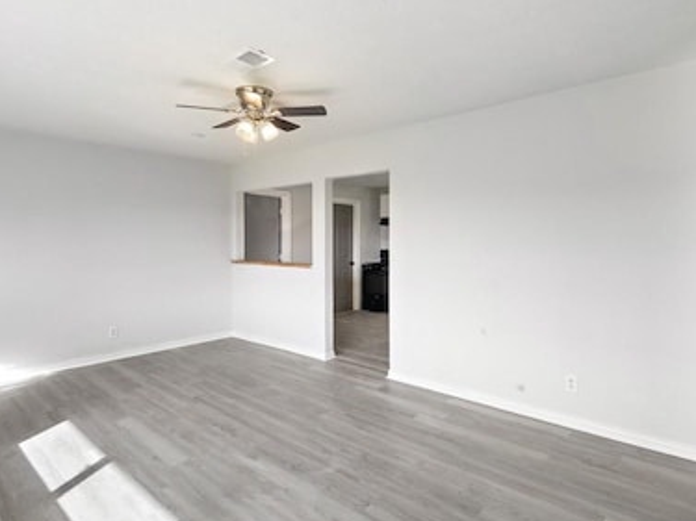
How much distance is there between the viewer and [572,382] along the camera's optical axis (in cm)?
303

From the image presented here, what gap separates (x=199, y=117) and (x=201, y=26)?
1593mm

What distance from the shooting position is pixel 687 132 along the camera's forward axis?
2.55 metres

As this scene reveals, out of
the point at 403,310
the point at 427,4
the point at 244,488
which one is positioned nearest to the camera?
the point at 427,4

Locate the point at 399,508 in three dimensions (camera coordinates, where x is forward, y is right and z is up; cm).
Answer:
(213, 25, -123)

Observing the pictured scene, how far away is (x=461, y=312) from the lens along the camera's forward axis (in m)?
3.56

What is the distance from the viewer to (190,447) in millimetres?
2729

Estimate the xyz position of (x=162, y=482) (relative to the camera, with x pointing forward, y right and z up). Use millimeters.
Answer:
(2339, -1028, -1220)

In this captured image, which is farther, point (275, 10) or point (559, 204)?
point (559, 204)

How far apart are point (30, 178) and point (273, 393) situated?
322 centimetres

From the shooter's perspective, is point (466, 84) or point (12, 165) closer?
point (466, 84)

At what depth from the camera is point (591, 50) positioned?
2368mm

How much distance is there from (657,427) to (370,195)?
19.6ft

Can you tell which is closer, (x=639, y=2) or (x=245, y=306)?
(x=639, y=2)

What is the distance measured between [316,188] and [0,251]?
3155mm

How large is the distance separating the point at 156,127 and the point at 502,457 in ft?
12.7

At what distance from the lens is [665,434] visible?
107 inches

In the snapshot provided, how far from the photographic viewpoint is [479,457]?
2639 millimetres

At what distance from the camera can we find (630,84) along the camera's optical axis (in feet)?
8.90

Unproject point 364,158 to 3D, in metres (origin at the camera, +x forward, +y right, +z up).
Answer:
(4.20, 0.16, 1.05)

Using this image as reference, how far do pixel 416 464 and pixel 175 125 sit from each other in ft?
11.2

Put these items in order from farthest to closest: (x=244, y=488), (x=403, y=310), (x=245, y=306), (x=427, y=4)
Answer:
(x=245, y=306) > (x=403, y=310) > (x=244, y=488) > (x=427, y=4)

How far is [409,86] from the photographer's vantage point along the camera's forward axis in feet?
9.44
